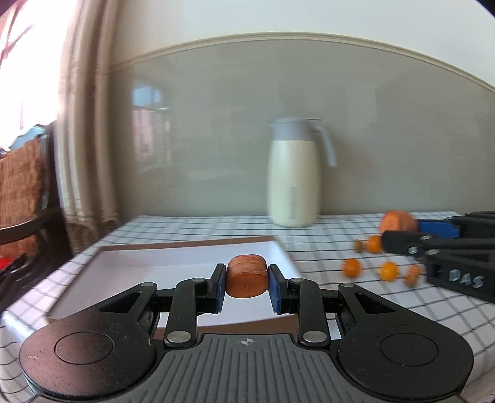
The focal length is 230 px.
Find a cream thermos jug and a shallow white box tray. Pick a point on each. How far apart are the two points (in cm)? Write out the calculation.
Cream thermos jug: at (294, 175), depth ≈ 54.5 cm
Shallow white box tray: at (116, 269), depth ≈ 37.9 cm
Difference in the image plane ≈ 41.2 cm
Depth difference = 54.5 − 37.9 = 16.6 cm
Distance = √(difference in the image plane² + depth difference²) = √(41.2² + 16.6²) = 44.4 cm
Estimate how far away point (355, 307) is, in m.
0.073
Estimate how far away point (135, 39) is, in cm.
59.2
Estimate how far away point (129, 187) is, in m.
0.728
